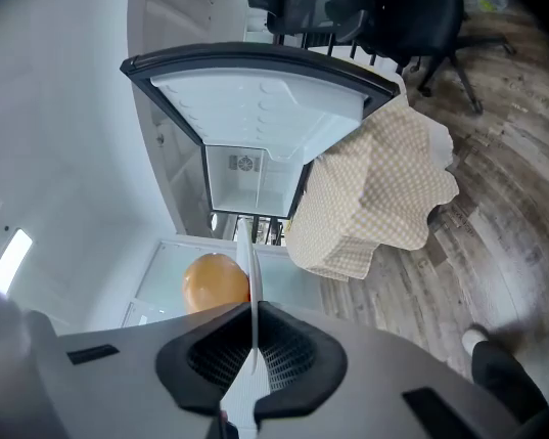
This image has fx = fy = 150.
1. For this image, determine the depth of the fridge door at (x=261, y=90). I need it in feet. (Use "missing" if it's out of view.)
Approx. 0.8 ft.
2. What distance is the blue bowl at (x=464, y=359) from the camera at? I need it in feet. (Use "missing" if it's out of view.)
missing
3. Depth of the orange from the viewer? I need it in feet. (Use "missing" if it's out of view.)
Approx. 0.4 ft.
